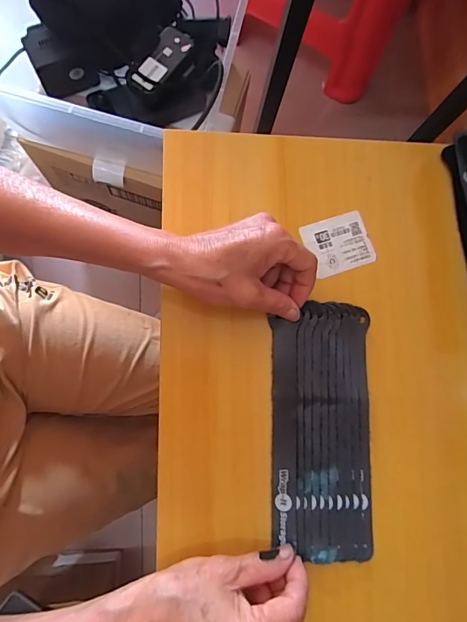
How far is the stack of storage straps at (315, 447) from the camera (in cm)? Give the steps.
Edge pixels: (318, 302), (323, 563)
Real span: about 21.1 cm
Span in pixels = sqrt((323 - 318)^2 + (563 - 302)^2) = 261 px
Focal length: about 400 px
Distance from the camera = focal length * real span / span in pixels = 400 * 21.1 / 261 = 32.3 cm
